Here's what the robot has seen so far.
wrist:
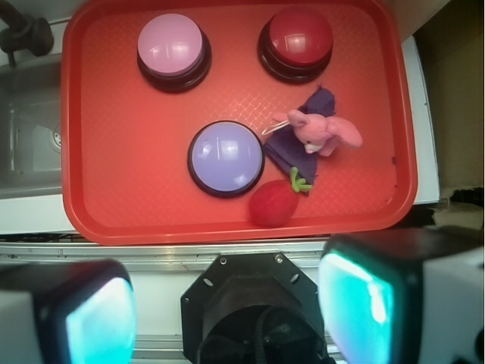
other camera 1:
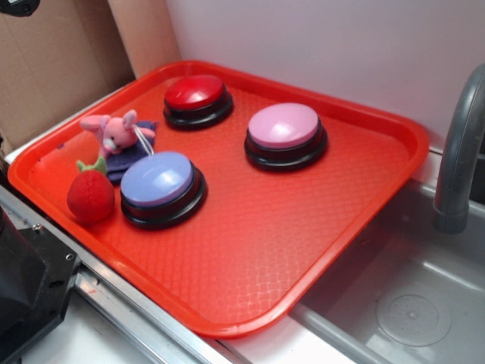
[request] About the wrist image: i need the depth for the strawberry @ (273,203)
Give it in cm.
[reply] approximately 24.8 centimeters
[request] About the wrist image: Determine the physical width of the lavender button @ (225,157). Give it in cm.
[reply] approximately 7.9 centimeters
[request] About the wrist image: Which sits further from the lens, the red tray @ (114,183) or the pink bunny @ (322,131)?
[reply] the red tray
